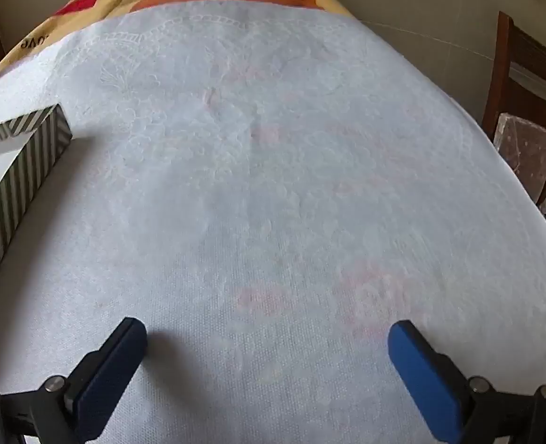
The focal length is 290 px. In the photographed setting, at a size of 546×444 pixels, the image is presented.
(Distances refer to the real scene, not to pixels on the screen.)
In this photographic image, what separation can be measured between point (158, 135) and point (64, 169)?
0.260 feet

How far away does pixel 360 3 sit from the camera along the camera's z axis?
470mm

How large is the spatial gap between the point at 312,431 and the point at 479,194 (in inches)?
7.34

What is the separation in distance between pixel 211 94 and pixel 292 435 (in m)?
0.234

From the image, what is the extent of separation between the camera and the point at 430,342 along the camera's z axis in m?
0.108

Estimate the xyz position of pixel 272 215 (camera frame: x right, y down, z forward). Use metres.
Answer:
(0.000, -0.003, 0.150)

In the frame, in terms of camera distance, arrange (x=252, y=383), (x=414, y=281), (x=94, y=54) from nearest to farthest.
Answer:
(x=252, y=383)
(x=414, y=281)
(x=94, y=54)

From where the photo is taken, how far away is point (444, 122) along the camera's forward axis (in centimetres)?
21.1

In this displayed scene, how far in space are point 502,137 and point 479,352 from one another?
627mm

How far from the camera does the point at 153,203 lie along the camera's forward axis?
15.4 cm

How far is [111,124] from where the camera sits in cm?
20.6

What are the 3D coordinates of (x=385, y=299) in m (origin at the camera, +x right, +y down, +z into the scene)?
(0.052, 0.035, 0.121)

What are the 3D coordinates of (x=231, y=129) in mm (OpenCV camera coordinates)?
(-29, -65, 195)

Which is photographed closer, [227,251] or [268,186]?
[227,251]

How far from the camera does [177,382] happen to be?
0.096 metres

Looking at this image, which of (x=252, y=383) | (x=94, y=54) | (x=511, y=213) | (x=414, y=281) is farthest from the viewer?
(x=94, y=54)

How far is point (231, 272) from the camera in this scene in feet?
0.421

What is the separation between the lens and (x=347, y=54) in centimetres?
24.3

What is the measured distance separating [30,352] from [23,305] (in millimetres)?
29

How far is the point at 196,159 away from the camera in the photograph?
6.97 inches

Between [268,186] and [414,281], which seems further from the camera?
[268,186]

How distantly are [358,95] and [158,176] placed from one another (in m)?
0.170

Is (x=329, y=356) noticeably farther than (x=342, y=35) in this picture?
No
